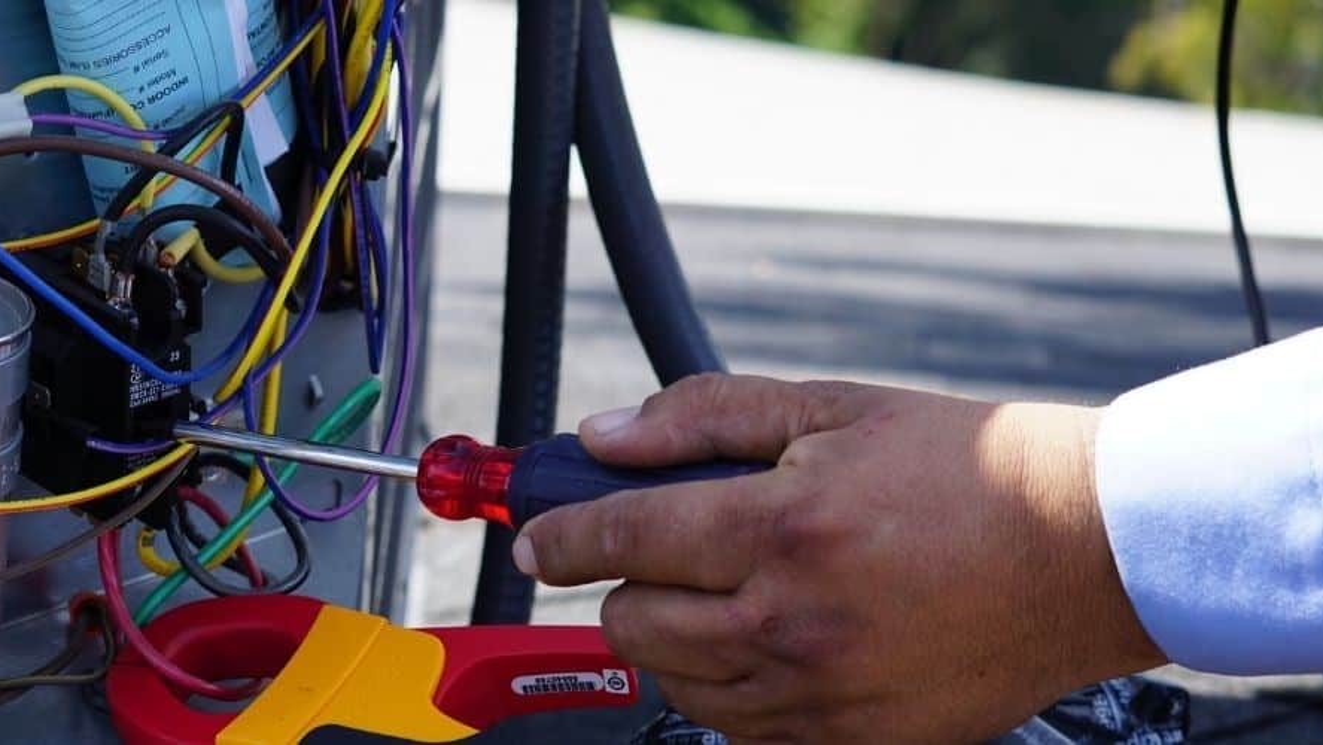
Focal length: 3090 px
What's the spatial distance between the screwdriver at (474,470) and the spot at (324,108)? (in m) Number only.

0.174

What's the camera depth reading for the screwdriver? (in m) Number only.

0.915

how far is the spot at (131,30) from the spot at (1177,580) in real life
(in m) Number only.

0.353

